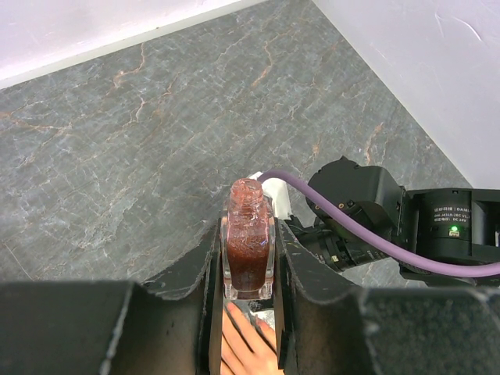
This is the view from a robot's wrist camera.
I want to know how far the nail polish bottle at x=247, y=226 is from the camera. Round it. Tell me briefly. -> The estimated depth of the nail polish bottle at x=247, y=226 from the camera is 11 cm.
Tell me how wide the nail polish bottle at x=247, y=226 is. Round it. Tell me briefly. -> The nail polish bottle at x=247, y=226 has a width of 2 cm.
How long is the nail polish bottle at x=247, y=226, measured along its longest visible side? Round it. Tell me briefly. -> The actual length of the nail polish bottle at x=247, y=226 is close to 5 cm.
